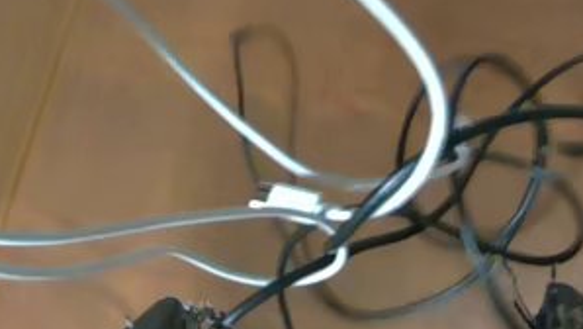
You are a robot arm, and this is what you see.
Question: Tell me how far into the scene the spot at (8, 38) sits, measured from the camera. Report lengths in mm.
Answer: 903 mm

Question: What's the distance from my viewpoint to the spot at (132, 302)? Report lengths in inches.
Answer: 26.8 in

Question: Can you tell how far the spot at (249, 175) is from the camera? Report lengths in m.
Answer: 0.591 m

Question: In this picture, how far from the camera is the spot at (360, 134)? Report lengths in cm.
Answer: 50.6 cm

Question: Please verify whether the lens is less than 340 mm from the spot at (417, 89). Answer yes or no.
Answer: no

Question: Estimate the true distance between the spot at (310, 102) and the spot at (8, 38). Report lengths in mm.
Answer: 549 mm

